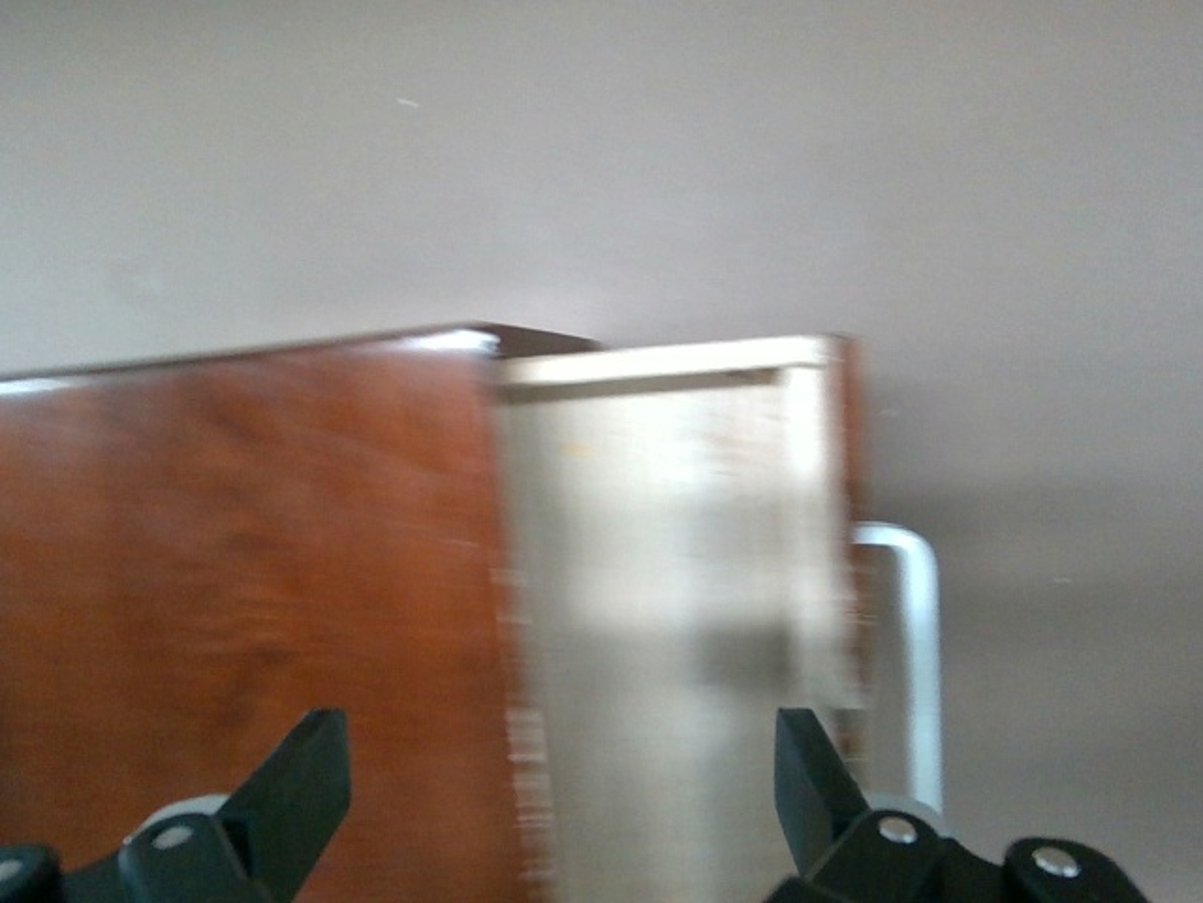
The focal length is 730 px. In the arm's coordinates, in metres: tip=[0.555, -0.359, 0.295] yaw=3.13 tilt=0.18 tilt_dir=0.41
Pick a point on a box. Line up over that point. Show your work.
Box: pixel (245, 563)
Where the gripper would land: (645, 537)
Error right in the picture ≈ -0.146 m
Error up in the picture ≈ 0.006 m (measured in the arm's xy plane; from this camera angle, the point appears below the landing spot)
Picture right, in the arm's axes = (cos(yaw), sin(yaw)) = (cos(3.13), sin(3.13)) = (-1.000, 0.012)
Picture up, in the arm's axes = (-sin(yaw), cos(yaw)) = (-0.012, -1.000)
Move = error right · picture right + error up · picture up = -0.146 · (-1.000, 0.012) + 0.006 · (-0.012, -1.000) = (0.146, -0.008) m
Target = tip + move = (0.555, -0.359) + (0.146, -0.008) = (0.701, -0.367) m
Distance to move = √(0.146² + (-0.008)²) = 0.146 m
Already lined up (within 0.02 m)? 0.146 ≥ 0.02, so no
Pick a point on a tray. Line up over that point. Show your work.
Tray: pixel (658, 563)
Where the gripper would land: (645, 537)
Error right in the picture ≈ 0.006 m
Error up in the picture ≈ -0.012 m
Picture right, in the arm's axes = (cos(yaw), sin(yaw)) = (cos(3.13), sin(3.13)) = (-1.000, 0.012)
Picture up, in the arm's axes = (-sin(yaw), cos(yaw)) = (-0.012, -1.000)
Move = error right · picture right + error up · picture up = 0.006 · (-1.000, 0.012) + (-0.012) · (-0.012, -1.000) = (-0.006, 0.012) m
Target = tip + move = (0.555, -0.359) + (-0.006, 0.012) = (0.549, -0.347) m
Distance to move = √((-0.006)² + 0.012²) = 0.013 m
Already lined up (within 0.02 m)? 0.013 < 0.02, so yes
